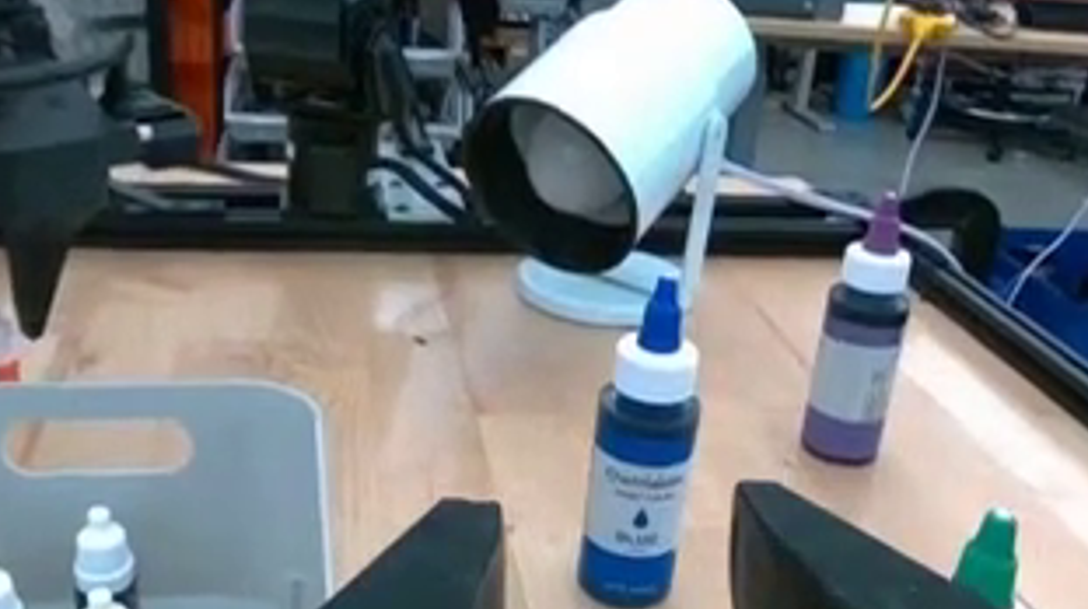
Question: For this image, determine the depth of the purple bottle at x=858, y=358. Use meters. Reply in plain English.
Answer: It's roughly 0.461 m from the lens.

Question: In the real world, how wide is the blue bottle at x=648, y=407 in meters? Reply in plain English.
Answer: That'd be about 0.031 m.

Question: How far does the blue bottle at x=648, y=407 lie from the point of view of this shot in meters? Reply in plain English.
Answer: Somewhere near 0.355 m.

